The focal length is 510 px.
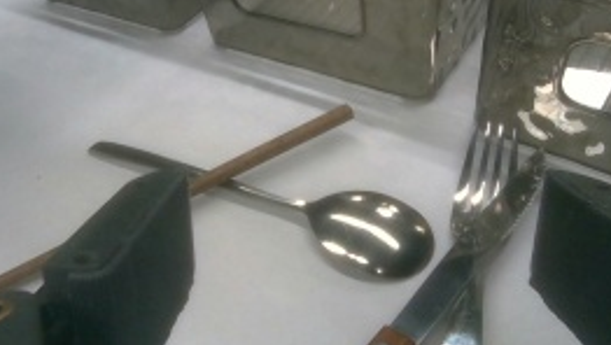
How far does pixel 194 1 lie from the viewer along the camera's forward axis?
0.342 meters

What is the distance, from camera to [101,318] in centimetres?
6.6

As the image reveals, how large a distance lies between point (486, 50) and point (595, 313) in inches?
5.74

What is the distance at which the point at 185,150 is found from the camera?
261 millimetres

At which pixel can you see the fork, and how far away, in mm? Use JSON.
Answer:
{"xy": [481, 189], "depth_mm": 214}

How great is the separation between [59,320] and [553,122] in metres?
0.199

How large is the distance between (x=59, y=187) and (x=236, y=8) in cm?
13.4

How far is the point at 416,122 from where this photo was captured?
251mm

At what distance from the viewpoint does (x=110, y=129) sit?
0.925ft

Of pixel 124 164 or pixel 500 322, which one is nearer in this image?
pixel 500 322

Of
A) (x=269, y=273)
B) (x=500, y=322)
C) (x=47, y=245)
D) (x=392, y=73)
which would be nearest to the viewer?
(x=500, y=322)

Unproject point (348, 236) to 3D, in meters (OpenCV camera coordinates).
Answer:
(0.018, 0.026, 0.208)

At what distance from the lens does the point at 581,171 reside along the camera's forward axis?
0.212 metres

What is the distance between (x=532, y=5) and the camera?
0.178 m

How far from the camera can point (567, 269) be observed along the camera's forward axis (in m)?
0.090

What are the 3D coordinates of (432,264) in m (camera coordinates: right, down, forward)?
(0.049, 0.036, 0.196)

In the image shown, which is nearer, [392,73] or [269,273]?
[269,273]

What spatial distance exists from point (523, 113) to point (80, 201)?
20.8 cm
